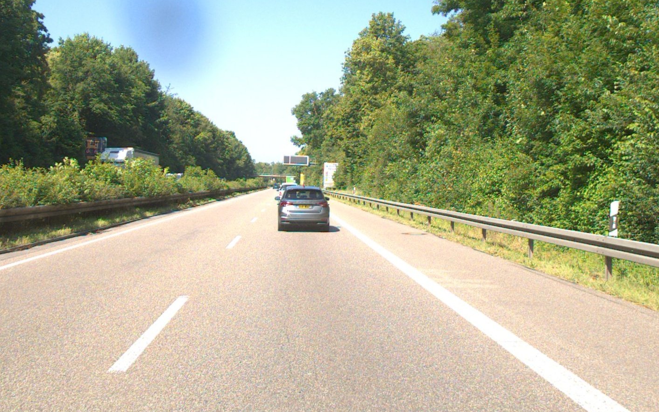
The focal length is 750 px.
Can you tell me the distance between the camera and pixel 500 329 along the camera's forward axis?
8187 mm

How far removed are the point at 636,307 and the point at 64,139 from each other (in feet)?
240

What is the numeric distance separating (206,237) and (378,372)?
1522 centimetres

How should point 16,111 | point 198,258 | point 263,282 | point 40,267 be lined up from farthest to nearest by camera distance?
point 16,111 → point 198,258 → point 40,267 → point 263,282

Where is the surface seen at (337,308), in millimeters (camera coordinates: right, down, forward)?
(97, 1199, 9339)

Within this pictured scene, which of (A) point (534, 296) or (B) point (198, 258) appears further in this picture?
(B) point (198, 258)

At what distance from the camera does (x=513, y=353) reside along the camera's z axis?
6.95 m

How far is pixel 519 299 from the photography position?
33.9ft

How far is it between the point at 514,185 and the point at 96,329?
18.6 m

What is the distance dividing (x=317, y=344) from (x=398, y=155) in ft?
146

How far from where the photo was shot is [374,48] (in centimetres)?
7896

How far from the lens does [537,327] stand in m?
8.41

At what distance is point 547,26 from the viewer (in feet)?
78.1

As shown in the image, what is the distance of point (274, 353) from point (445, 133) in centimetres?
3090

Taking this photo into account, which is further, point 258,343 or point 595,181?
point 595,181

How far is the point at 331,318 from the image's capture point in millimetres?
8666

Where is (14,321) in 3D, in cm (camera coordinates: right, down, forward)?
(-348, 122, 827)

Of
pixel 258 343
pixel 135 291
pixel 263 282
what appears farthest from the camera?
pixel 263 282

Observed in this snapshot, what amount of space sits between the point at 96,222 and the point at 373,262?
1237 cm

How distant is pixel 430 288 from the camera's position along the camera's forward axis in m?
11.3

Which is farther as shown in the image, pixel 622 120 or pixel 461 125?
pixel 461 125

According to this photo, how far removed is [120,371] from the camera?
6044mm

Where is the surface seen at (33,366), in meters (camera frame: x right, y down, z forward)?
(-2.44, 1.26, 6.18)
